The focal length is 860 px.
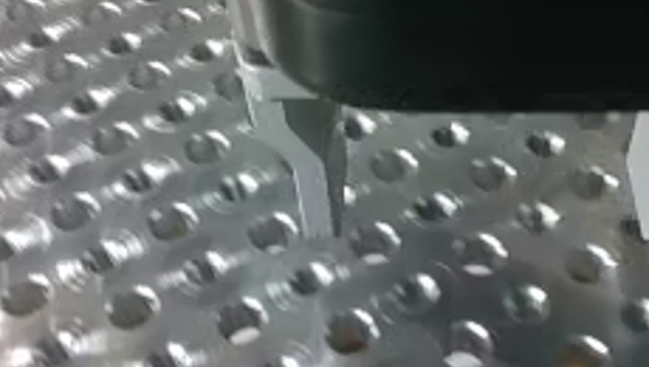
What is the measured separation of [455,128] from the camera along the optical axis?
18.0 centimetres

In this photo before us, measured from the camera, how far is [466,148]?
176 millimetres

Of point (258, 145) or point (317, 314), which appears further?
point (258, 145)

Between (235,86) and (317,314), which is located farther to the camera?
(235,86)

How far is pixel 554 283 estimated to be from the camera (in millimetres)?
152

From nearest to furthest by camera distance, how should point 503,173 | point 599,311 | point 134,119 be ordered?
point 599,311 → point 503,173 → point 134,119

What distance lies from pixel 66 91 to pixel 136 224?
0.045 meters

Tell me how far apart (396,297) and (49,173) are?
0.079 metres

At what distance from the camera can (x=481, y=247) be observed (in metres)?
0.160

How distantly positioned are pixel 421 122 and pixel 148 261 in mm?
62

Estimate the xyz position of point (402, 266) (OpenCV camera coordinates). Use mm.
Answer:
(14, 16, 159)

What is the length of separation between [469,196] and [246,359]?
2.09 inches

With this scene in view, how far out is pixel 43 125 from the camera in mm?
196

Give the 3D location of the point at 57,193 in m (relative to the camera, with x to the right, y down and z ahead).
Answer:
(-0.053, 0.002, 0.182)

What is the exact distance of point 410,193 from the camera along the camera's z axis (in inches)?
6.70

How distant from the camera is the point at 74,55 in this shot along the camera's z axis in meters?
0.210

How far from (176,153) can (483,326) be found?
0.076 metres

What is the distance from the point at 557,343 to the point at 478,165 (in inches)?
1.69

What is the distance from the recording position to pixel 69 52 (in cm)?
21.1

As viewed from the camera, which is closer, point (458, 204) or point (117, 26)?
point (458, 204)

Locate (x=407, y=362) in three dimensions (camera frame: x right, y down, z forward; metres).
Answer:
(0.014, 0.031, 0.147)

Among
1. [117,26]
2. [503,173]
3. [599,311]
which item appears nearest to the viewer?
[599,311]

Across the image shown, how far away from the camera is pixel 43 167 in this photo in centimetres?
18.7
